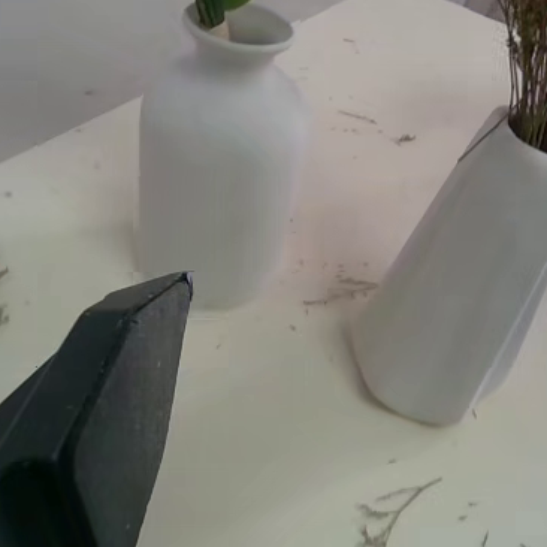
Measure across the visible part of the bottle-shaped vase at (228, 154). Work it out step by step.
Real span ≈ 7.0 cm
Edge pixels: (139, 151), (301, 158)
Span in the image = √((301 − 139)² + (158 − 151)²) = 162 px
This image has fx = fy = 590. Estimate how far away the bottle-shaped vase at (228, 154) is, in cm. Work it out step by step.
Distance from the camera = focal length × real span / span in the image = 590 × 7.0 / 162 = 25.5 cm
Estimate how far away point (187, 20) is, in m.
0.226
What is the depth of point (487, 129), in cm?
21.6
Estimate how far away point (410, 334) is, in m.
0.251
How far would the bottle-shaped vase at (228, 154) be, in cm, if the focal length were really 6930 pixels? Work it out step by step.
Distance from the camera = focal length × real span / span in the image = 6930 × 7.0 / 162 = 299.4 cm
